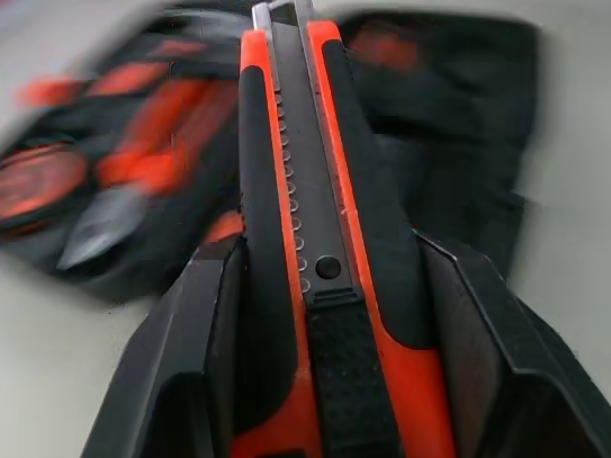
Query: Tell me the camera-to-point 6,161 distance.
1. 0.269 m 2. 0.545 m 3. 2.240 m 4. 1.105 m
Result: 1.
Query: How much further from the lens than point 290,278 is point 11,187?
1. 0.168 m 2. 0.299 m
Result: 1.
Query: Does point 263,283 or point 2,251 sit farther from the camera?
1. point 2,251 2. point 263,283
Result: 1.
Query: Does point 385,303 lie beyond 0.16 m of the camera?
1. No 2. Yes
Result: 1.
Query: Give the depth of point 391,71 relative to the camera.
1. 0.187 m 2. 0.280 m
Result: 2.
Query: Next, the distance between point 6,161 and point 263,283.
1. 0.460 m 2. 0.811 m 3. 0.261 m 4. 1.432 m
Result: 3.
